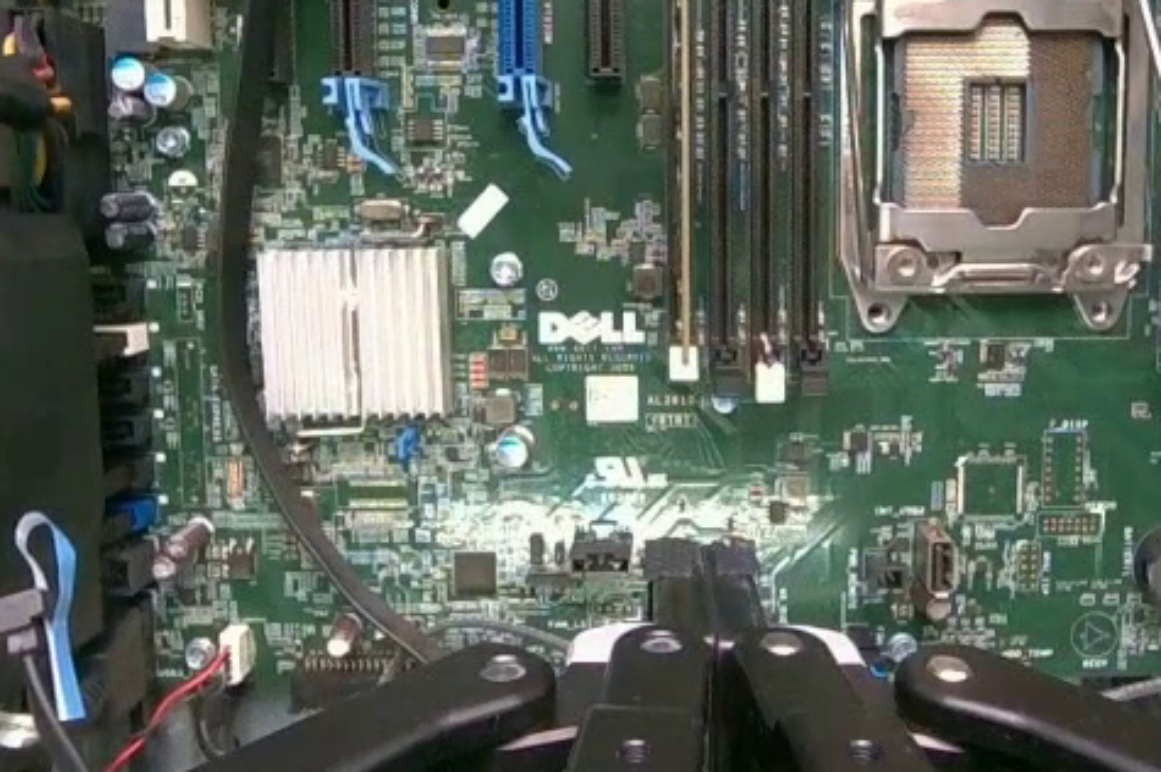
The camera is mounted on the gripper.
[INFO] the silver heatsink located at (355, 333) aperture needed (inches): 1.8
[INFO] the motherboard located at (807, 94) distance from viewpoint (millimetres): 233
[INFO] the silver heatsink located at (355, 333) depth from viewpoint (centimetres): 23.5
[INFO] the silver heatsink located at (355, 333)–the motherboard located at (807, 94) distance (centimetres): 12.4
